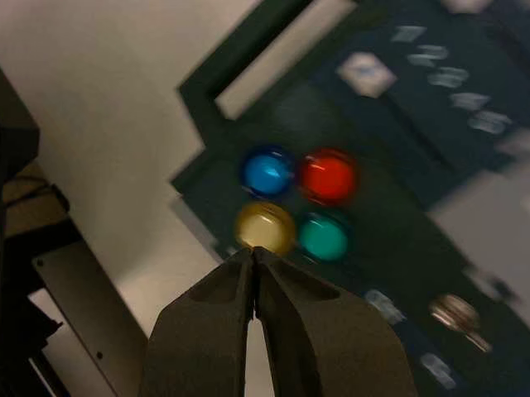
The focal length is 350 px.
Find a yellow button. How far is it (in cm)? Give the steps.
Pixel: (265, 227)
Endpoints: (236, 219), (294, 234)
Apparent size = sqrt((294 - 236)**2 + (234 - 219)**2) = 60 px
Actual size ~ 3.4 cm
Distance from the camera = focal length * actual size / apparent size = 350 * 3.4 / 60 = 19.8 cm
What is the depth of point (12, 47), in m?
0.333
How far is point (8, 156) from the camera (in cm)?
21.7
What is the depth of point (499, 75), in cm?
16.8
